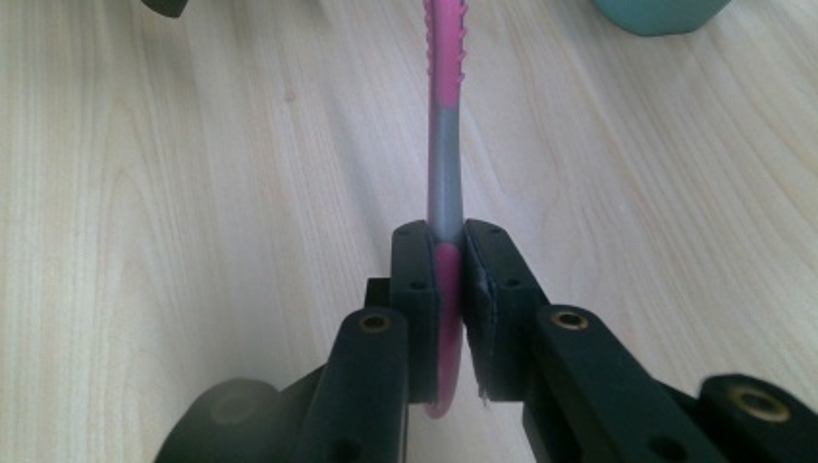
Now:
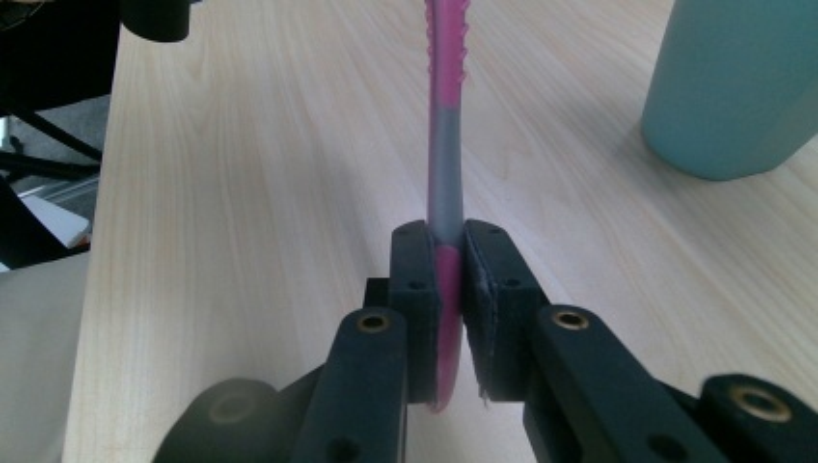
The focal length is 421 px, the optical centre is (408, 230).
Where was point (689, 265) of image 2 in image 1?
[593, 110]
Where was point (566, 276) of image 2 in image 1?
[478, 108]
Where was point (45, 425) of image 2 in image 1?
out of view
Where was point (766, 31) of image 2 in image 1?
out of view
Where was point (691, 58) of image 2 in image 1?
out of view
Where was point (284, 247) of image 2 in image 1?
[196, 49]
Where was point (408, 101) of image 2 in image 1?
out of view
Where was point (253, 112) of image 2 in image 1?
out of view
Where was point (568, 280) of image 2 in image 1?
[479, 112]
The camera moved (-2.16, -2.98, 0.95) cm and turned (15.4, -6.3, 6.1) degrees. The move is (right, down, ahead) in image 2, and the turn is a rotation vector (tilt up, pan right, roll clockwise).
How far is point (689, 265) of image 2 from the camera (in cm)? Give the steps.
In image 1: (593, 110)
Lens distortion: small
Without the rotation = (593, 110) rotated by (-15.4, 6.3, -6.1) degrees = (633, 202)
Disparity in y = 202 − 265 = -63 px
Pixels from centre = 202 − 230 = -28 px
Depth = (focal length × move down − pixels from centre × move ahead) ÷ disparity = (421 × (-2.98) − (-28) × 0.95) ÷ (-63) = (-1254.58 − (-26.6)) ÷ (-63) = -1227.98 ÷ (-63) = 19.5 cm
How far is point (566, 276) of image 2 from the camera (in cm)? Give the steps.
In image 1: (478, 108)
Lens distortion: small
Without the rotation = (478, 108) rotated by (-15.4, 6.3, -6.1) degrees = (515, 214)
Disparity in y = 214 − 276 = -62 px
Pixels from centre = 214 − 230 = -16 px
Depth = (focal length × move down − pixels from centre × move ahead) ÷ disparity = (421 × (-2.98) − (-16) × 0.95) ÷ (-62) = (-1254.58 − (-15.2)) ÷ (-62) = -1239.38 ÷ (-62) = 20.0 cm
